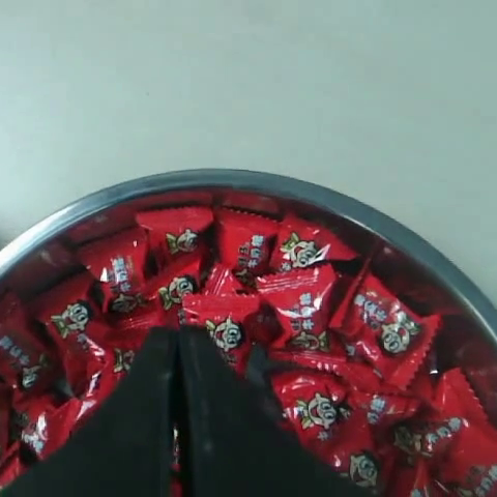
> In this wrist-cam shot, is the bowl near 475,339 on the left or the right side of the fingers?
Right, I think.
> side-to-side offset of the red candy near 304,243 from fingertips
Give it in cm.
Should be 4.9 cm right.
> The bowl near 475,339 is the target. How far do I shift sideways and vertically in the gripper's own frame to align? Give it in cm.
It's 10.3 cm right and 2.7 cm down in the gripper's frame.
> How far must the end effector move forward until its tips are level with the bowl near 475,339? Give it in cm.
It's 5.1 cm.
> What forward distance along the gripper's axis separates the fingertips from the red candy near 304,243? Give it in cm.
7.8 cm more.
